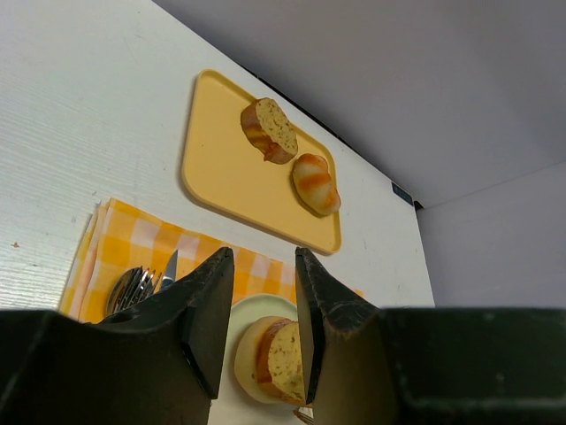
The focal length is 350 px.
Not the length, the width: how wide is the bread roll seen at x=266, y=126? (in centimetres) 10.5 cm
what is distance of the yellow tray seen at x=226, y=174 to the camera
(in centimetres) 47.3 cm
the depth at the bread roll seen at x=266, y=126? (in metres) 0.530 m
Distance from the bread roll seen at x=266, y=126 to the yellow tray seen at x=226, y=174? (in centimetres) 11.3 cm
